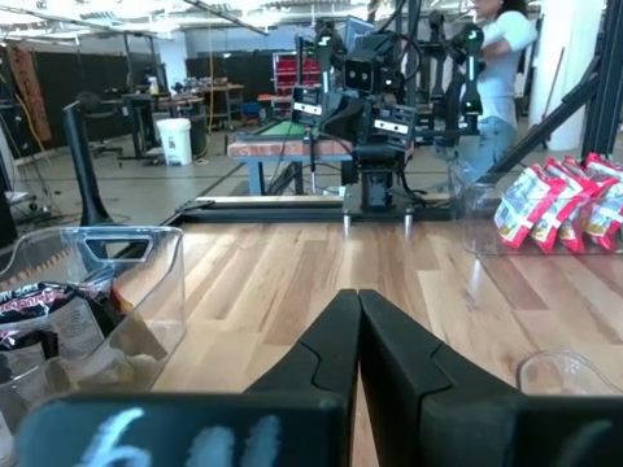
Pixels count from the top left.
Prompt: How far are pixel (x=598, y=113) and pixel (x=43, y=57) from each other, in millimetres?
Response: around 5745 millimetres

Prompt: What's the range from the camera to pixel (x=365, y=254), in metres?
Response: around 0.619 metres

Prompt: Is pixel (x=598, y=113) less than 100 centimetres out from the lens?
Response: yes

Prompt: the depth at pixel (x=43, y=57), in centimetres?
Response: around 483.1 centimetres

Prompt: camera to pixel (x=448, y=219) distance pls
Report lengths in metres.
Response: around 0.740 metres

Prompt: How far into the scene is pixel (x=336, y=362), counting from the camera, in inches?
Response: around 2.6 inches

